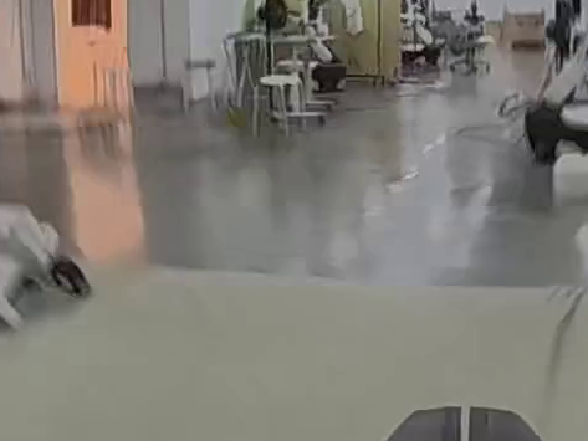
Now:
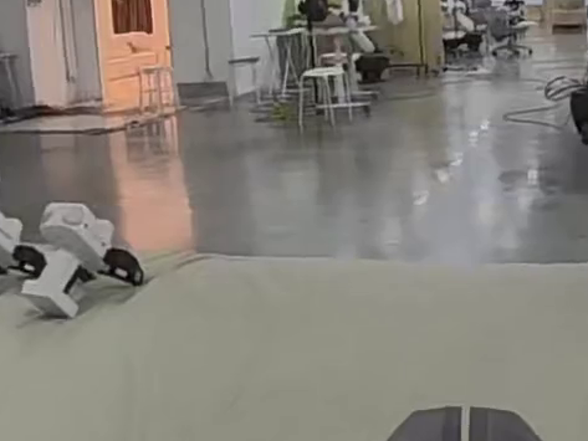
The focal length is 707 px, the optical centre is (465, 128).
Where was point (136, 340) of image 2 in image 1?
[79, 354]
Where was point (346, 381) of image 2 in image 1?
[288, 401]
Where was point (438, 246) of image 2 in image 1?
[387, 261]
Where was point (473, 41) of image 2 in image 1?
[431, 55]
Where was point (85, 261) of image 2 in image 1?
[30, 270]
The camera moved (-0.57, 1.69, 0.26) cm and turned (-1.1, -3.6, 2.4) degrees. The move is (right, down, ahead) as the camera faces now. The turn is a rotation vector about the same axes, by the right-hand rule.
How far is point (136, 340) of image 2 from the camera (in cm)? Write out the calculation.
In image 1: (79, 354)
Lens distortion: too large to triangulate
Depth ≈ 94.9 cm
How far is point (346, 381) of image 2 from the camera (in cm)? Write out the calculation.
In image 1: (288, 401)
Lens distortion: too large to triangulate
Depth ≈ 84.1 cm
